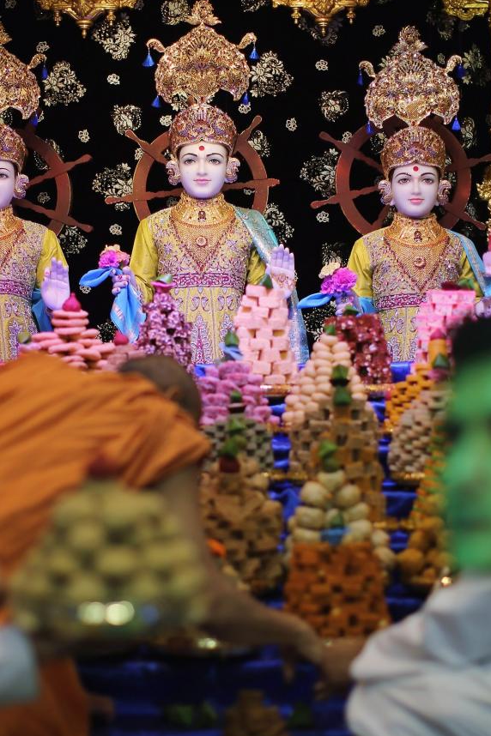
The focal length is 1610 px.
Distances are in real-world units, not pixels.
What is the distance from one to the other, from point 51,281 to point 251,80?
6.16ft

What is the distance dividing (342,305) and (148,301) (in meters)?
0.92

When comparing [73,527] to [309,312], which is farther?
[309,312]

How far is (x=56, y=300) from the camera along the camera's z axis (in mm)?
7303

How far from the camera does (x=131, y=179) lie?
8.47 metres

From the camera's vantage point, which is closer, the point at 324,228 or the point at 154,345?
the point at 154,345

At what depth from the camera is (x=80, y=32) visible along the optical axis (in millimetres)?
8564

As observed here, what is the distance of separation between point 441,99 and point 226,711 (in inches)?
198

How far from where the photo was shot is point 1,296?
7.45 m

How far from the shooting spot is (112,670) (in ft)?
12.0

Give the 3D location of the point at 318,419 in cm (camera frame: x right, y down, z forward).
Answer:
(24, 17, 525)

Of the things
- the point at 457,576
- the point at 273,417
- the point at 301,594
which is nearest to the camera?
the point at 457,576

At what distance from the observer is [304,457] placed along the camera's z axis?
5.24m

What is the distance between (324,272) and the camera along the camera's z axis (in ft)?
24.8

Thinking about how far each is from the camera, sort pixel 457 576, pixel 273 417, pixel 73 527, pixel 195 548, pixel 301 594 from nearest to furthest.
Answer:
pixel 73 527 → pixel 195 548 → pixel 457 576 → pixel 301 594 → pixel 273 417

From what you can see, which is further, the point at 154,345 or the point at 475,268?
the point at 475,268

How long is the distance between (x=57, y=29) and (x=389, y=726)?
647 centimetres

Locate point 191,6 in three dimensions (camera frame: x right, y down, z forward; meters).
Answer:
(-0.28, -1.91, 8.50)

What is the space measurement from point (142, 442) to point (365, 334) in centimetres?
360

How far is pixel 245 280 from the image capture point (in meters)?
7.52

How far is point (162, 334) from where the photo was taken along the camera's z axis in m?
6.32

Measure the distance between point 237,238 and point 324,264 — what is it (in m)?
0.99

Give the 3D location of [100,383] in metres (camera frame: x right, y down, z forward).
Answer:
(-0.25, 0.03, 2.72)
